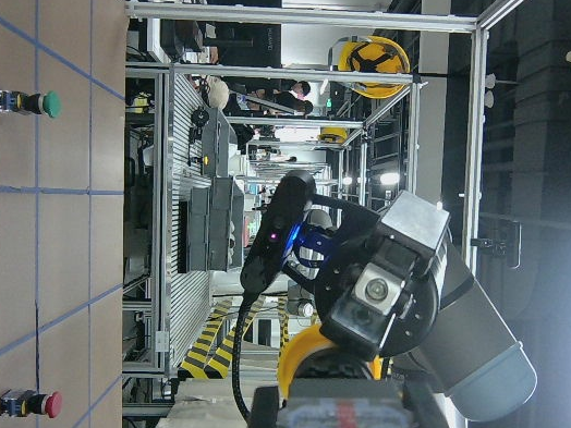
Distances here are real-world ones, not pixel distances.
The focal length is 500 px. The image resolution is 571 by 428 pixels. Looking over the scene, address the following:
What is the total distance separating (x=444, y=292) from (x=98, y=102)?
89.7 cm

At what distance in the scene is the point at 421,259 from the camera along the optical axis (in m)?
0.225

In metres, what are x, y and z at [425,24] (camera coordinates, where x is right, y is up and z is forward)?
(0.349, 0.473, 1.260)

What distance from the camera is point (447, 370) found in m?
0.401

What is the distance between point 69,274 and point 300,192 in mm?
790

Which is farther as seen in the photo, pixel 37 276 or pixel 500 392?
pixel 37 276

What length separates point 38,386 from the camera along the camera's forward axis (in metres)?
0.856

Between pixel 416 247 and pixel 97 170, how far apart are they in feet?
3.161

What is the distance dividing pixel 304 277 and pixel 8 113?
0.638m

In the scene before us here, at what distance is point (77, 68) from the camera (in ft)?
3.220

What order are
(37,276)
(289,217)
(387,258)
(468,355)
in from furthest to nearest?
(37,276)
(468,355)
(289,217)
(387,258)

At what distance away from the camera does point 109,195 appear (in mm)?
1136

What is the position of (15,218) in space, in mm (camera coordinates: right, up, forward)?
(-416, -7, 791)

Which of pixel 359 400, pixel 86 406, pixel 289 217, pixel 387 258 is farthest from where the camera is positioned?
pixel 86 406

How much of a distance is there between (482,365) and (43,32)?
0.826 meters

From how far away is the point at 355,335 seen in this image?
199 millimetres

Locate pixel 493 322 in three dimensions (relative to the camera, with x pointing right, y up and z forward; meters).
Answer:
(0.170, -0.089, 0.406)

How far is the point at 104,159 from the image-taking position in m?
1.103

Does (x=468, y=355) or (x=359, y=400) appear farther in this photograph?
(x=468, y=355)

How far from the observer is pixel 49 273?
900mm

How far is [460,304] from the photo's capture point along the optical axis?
15.73 inches

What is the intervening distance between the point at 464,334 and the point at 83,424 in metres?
0.900

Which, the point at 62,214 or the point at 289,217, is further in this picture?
the point at 62,214
